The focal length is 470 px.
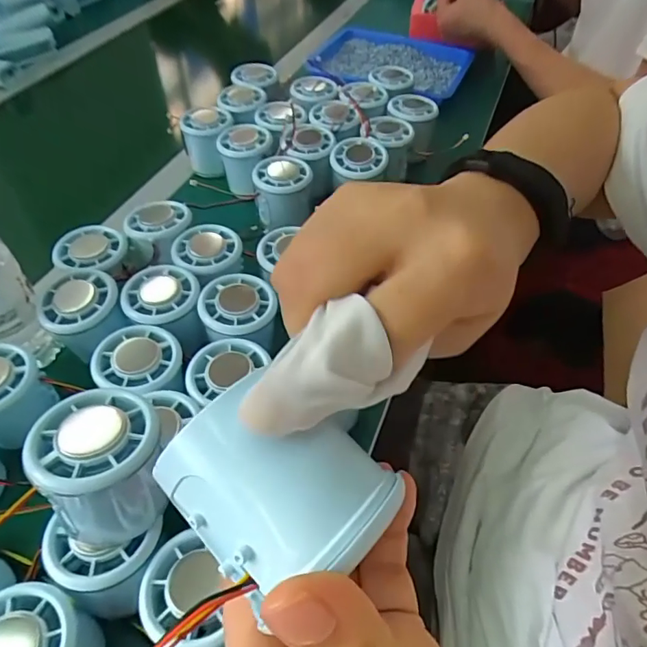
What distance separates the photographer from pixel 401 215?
153mm

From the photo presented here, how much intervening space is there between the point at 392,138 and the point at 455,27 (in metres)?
0.360

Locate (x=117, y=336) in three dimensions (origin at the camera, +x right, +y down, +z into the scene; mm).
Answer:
(-144, 9, 331)

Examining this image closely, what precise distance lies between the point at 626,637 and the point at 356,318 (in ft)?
0.806

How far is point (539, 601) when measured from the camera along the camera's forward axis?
33.1 centimetres

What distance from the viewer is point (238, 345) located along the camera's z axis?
0.332 meters

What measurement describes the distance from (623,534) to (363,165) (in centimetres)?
36.4

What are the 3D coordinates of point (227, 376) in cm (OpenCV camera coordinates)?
(-6.4, 3.5, 31.4)

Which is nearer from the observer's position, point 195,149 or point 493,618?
point 493,618

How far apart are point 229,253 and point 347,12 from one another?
906 mm

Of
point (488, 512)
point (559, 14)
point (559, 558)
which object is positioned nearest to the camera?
point (559, 558)

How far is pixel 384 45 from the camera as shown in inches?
30.03

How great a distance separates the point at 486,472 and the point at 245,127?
43.1 centimetres

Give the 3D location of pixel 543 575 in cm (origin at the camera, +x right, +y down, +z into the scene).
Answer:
(15.6, 17.8, 33.5)

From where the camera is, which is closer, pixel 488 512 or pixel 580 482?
pixel 580 482

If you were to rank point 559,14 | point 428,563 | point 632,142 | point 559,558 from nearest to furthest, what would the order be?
1. point 632,142
2. point 559,558
3. point 428,563
4. point 559,14

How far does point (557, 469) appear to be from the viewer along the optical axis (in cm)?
38.8

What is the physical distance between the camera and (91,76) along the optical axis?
1.015 meters

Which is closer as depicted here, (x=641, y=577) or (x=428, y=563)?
(x=641, y=577)

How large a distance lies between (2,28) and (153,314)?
2.471 ft

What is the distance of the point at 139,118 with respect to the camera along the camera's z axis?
112.6cm

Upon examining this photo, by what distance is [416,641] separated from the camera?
16.0 cm

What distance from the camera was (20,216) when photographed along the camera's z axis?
104.3cm
